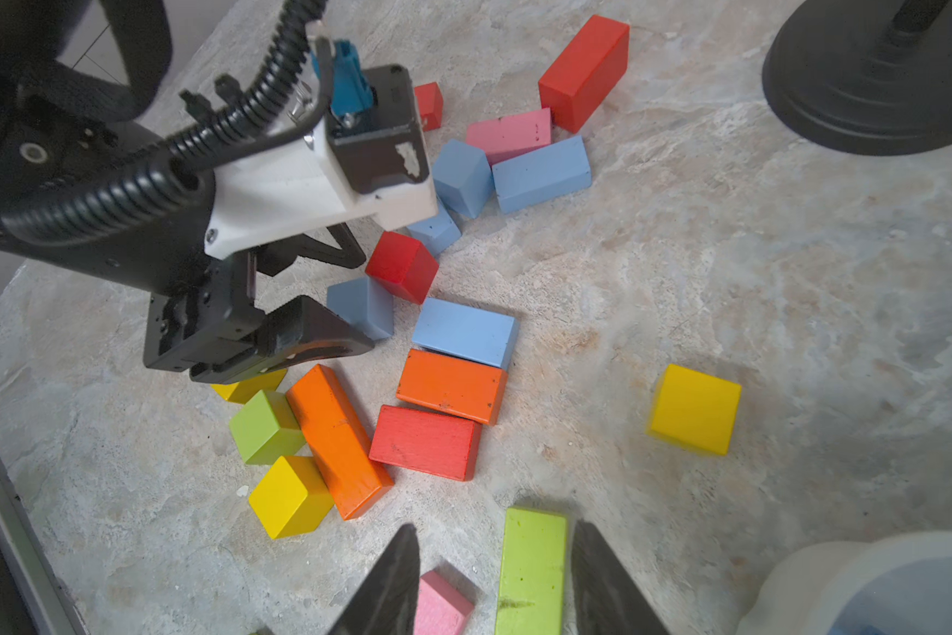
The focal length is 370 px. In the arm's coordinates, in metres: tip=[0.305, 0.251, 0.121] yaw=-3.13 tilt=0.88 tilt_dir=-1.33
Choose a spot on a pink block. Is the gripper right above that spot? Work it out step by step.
Pink block: at (440, 604)
Spot straight below the gripper: (549, 518)
Error right in the picture ≈ -0.055 m
Error up in the picture ≈ -0.036 m
Picture right, in the arm's axes = (cos(yaw), sin(yaw)) = (cos(-3.13), sin(-3.13)) = (-1.000, -0.012)
Picture up, in the arm's axes = (-sin(yaw), cos(yaw)) = (0.012, -1.000)
Move = error right × picture right + error up × picture up = -0.055 × (-1.000, -0.012) + (-0.036) × (0.012, -1.000) = (0.055, 0.037) m
Goal = tip + move = (0.305, 0.251) + (0.055, 0.037) = (0.360, 0.288) m
Distance to move = √(0.055² + 0.037²) = 0.066 m
Lined up (within 0.02 m)? 0.066 ≥ 0.02, so no
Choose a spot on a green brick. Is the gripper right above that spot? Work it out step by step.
Green brick: at (531, 573)
Spot straight below the gripper: (549, 518)
Error right in the picture ≈ -0.009 m
Error up in the picture ≈ -0.022 m
Picture right, in the arm's axes = (cos(yaw), sin(yaw)) = (cos(-3.13), sin(-3.13)) = (-1.000, -0.012)
Picture up, in the arm's axes = (-sin(yaw), cos(yaw)) = (0.012, -1.000)
Move = error right × picture right + error up × picture up = -0.009 × (-1.000, -0.012) + (-0.022) × (0.012, -1.000) = (0.009, 0.022) m
Goal = tip + move = (0.305, 0.251) + (0.009, 0.022) = (0.314, 0.273) m
Distance to move = √(0.009² + 0.022²) = 0.024 m
Lined up (within 0.02 m)? 0.024 ≥ 0.02, so no
